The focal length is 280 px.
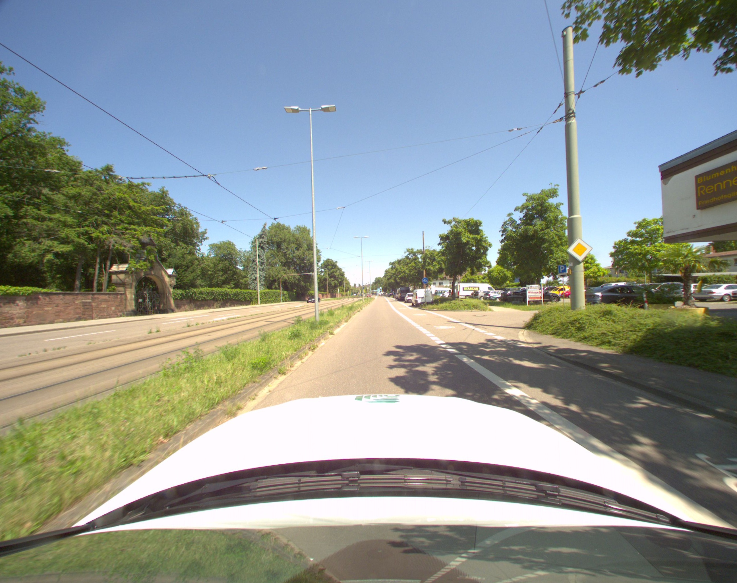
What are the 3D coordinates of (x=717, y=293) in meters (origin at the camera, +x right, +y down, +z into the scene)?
(27.23, 0.26, 21.82)

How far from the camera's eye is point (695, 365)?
4.97 meters

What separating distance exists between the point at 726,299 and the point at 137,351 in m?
37.5

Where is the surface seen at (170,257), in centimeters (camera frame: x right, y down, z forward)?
(-2037, -316, 2767)

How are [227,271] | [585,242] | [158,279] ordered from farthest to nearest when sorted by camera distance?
1. [227,271]
2. [158,279]
3. [585,242]

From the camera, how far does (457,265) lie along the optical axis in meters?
26.0

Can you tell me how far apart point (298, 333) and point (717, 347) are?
9112mm

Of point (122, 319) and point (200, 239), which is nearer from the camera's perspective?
point (122, 319)

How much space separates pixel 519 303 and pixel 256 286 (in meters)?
41.7

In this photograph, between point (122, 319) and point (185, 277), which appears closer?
point (122, 319)

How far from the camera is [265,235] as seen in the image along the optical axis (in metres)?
51.3

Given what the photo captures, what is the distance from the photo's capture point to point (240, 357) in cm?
597

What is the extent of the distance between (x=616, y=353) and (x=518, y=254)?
22.6 metres

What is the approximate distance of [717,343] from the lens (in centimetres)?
496

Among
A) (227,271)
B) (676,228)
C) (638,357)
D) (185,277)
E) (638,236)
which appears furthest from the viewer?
(227,271)

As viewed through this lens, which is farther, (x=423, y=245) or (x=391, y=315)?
(x=423, y=245)

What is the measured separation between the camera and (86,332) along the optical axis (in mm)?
13604

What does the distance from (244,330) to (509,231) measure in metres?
22.3

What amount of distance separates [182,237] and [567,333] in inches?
1424

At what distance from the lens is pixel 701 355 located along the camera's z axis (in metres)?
5.02

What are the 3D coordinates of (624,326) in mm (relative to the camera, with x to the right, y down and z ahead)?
(6293, 906, 6927)

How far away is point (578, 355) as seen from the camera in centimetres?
634

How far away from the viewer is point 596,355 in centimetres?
623
